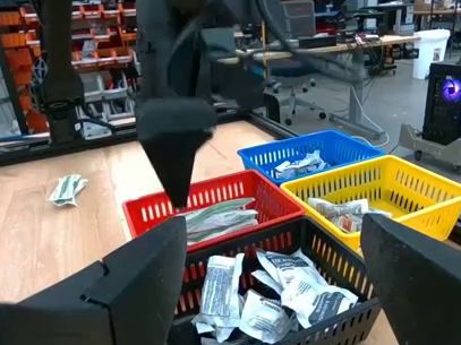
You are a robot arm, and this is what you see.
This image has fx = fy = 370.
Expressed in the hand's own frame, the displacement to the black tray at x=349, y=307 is 68 millimetres right, 126 millimetres down and 111 millimetres forward.
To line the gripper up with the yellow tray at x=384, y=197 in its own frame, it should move 163 millimetres right and 129 millimetres down.
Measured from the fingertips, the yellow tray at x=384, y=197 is 363 millimetres away.
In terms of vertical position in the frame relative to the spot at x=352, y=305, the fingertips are further up.
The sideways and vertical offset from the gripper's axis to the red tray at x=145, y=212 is 106 millimetres left and 122 millimetres down.
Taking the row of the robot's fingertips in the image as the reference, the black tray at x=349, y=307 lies below it.
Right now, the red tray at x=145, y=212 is 294 millimetres from the gripper tips.
